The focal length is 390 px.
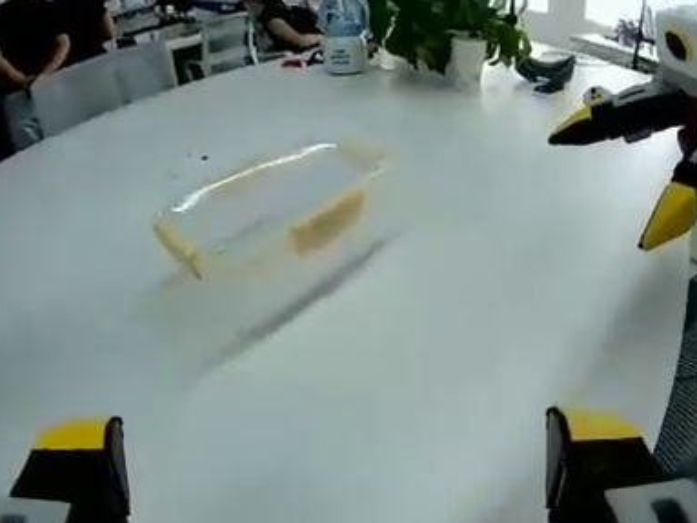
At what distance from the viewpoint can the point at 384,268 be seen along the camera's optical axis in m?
0.32

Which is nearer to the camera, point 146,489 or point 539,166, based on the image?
point 146,489

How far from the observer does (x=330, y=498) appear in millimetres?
177

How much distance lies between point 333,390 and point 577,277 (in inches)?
8.87

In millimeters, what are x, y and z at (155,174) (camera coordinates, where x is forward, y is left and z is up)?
(489, 273, 121)

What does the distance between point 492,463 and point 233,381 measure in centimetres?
16.8

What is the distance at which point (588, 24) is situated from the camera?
376.3 centimetres

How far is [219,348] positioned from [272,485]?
0.11 metres

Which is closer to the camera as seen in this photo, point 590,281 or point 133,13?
point 590,281

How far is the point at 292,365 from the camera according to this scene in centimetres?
24.7

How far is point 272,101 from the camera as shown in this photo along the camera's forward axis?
2.364 ft

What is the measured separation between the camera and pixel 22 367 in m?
0.23

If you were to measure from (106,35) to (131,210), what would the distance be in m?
1.98

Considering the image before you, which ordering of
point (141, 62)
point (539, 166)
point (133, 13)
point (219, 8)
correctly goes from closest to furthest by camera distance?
1. point (539, 166)
2. point (141, 62)
3. point (133, 13)
4. point (219, 8)

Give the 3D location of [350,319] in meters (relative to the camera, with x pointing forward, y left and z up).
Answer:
(0.276, -0.001, -0.042)

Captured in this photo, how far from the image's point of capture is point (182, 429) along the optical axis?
20.8cm

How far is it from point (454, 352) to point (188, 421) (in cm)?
17.8

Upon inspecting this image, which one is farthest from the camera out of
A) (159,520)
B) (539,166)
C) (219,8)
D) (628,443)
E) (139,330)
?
(219,8)

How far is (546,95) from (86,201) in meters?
0.91

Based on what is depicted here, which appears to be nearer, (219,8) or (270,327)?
(270,327)

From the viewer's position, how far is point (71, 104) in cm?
80.5

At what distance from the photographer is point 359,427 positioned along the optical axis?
211mm

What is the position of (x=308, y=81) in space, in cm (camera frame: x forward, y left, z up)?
(84.8, 9.4, 42.9)
